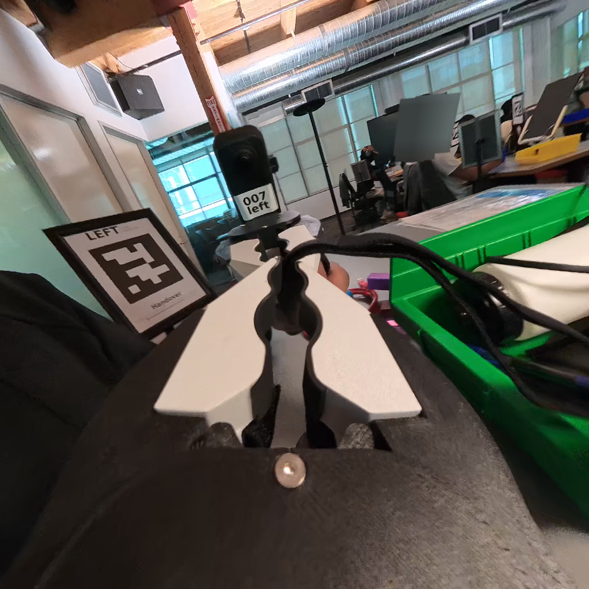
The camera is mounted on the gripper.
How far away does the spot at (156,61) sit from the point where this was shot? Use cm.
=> 327.4 cm
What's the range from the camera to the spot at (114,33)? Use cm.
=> 236.5 cm
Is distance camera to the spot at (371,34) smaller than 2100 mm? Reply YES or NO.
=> NO
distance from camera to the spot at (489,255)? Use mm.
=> 276 mm
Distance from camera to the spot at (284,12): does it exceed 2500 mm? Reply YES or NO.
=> YES
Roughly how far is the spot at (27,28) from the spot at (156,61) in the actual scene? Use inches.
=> 54.2 in
